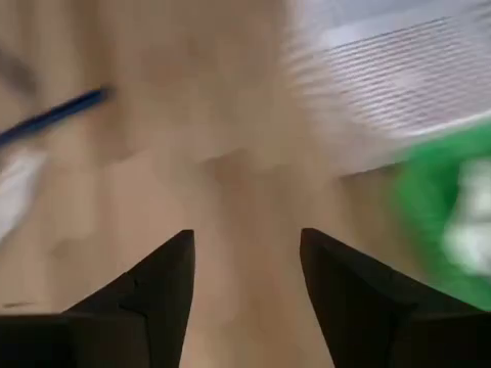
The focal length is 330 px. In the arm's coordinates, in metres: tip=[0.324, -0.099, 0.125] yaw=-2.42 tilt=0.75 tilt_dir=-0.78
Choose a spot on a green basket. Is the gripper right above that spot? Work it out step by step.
Green basket: at (471, 225)
Where the gripper would land: (246, 282)
Error right in the picture ≈ 0.147 m
Error up in the picture ≈ 0.033 m
Picture right, in the arm's axes = (cos(yaw), sin(yaw)) = (cos(-2.42), sin(-2.42)) = (-0.751, -0.661)
Picture up, in the arm's axes = (-sin(yaw), cos(yaw)) = (0.661, -0.751)
Move = error right × picture right + error up × picture up = 0.147 × (-0.751, -0.661) + 0.033 × (0.661, -0.751) = (-0.089, -0.122) m
New position = tip + move = (0.324, -0.099) + (-0.089, -0.122) = (0.235, -0.221) m
Length of the move = √((-0.089)² + (-0.122)²) = 0.151 m
Lined up (within 0.02 m)? 0.151 ≥ 0.02, so no
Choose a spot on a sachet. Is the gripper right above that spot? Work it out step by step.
Sachet: at (1, 205)
Where the gripper would land: (246, 282)
Error right in the picture ≈ -0.190 m
Error up in the picture ≈ 0.057 m
Picture right, in the arm's axes = (cos(yaw), sin(yaw)) = (cos(-2.42), sin(-2.42)) = (-0.751, -0.661)
Picture up, in the arm's axes = (-sin(yaw), cos(yaw)) = (0.661, -0.751)
Move = error right × picture right + error up × picture up = -0.190 × (-0.751, -0.661) + 0.057 × (0.661, -0.751) = (0.180, 0.083) m
New position = tip + move = (0.324, -0.099) + (0.180, 0.083) = (0.504, -0.016) m
Length of the move = √(0.180² + 0.083²) = 0.198 m
Lined up (within 0.02 m)? 0.198 ≥ 0.02, so no
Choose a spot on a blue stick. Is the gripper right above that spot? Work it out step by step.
Blue stick: at (52, 118)
Where the gripper would land: (246, 282)
Error right in the picture ≈ -0.159 m
Error up in the picture ≈ 0.131 m
Picture right, in the arm's axes = (cos(yaw), sin(yaw)) = (cos(-2.42), sin(-2.42)) = (-0.751, -0.661)
Picture up, in the arm's axes = (-sin(yaw), cos(yaw)) = (0.661, -0.751)
Move = error right × picture right + error up × picture up = -0.159 × (-0.751, -0.661) + 0.131 × (0.661, -0.751) = (0.206, 0.007) m
New position = tip + move = (0.324, -0.099) + (0.206, 0.007) = (0.530, -0.092) m
Length of the move = √(0.206² + 0.007²) = 0.206 m
Lined up (within 0.02 m)? 0.206 ≥ 0.02, so no
